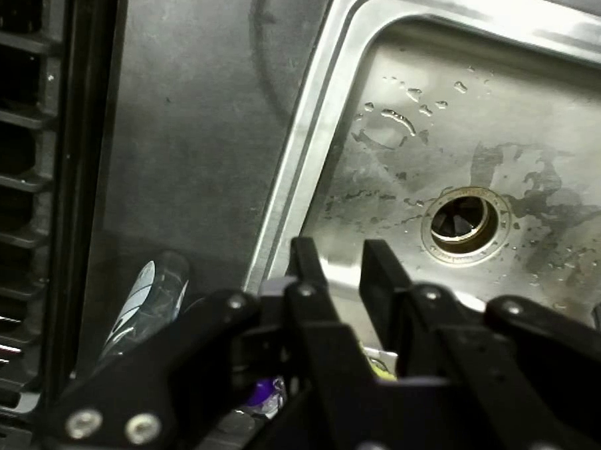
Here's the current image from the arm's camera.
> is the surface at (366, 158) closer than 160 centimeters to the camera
Yes.
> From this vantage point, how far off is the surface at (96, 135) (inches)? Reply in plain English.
The surface at (96, 135) is at a depth of 18.2 inches.
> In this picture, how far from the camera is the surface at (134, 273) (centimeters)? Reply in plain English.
The z-distance from the camera to the surface at (134, 273) is 54.9 centimeters.
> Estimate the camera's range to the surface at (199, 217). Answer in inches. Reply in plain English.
The distance between the lens and the surface at (199, 217) is 20.4 inches.
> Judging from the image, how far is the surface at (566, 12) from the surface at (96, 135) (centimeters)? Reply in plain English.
In the real scene, the surface at (566, 12) and the surface at (96, 135) are separated by 44.5 centimeters, point to point.
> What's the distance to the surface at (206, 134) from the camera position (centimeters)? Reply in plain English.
From the lens, the surface at (206, 134) is about 47.8 centimeters away.
